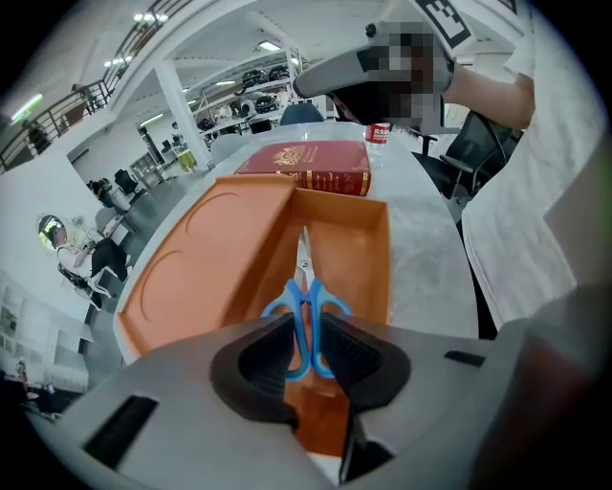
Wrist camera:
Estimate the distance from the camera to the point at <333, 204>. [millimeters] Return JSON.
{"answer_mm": 184}
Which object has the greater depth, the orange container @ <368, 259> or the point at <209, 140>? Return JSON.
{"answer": "point at <209, 140>"}
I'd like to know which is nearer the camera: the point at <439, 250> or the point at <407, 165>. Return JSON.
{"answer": "point at <439, 250>"}
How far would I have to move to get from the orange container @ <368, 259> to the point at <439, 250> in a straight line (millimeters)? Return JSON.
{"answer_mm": 122}
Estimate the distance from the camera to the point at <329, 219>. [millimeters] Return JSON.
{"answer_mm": 203}
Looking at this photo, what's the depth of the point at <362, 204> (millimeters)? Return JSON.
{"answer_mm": 170}
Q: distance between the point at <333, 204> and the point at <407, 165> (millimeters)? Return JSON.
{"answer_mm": 333}
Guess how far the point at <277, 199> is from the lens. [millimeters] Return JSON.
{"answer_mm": 169}
